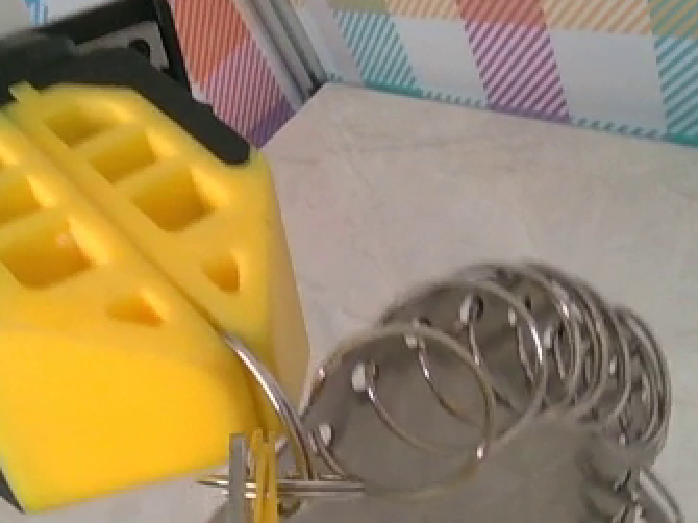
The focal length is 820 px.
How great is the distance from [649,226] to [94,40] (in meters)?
0.525

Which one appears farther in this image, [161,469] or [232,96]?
[232,96]

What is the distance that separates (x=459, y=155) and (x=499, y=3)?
0.127 m

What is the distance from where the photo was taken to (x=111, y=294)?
9.1 cm

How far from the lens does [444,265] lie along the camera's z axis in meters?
0.665

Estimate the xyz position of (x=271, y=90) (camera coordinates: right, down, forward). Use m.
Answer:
(-0.091, -0.197, 0.966)

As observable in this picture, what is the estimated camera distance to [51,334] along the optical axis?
0.085 meters

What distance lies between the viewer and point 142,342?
0.086 m

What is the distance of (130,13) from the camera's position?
0.532 ft

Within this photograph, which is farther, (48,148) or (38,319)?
(48,148)

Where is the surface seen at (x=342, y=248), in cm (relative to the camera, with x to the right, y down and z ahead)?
(-0.7, -1.0, 72.6)

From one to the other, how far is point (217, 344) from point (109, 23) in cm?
9.6

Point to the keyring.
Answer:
(628, 376)

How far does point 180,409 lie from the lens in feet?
0.290

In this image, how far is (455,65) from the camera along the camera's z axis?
0.801 metres

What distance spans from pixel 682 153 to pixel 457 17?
0.225 meters

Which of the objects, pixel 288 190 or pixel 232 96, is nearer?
pixel 288 190

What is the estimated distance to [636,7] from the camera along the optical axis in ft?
2.034
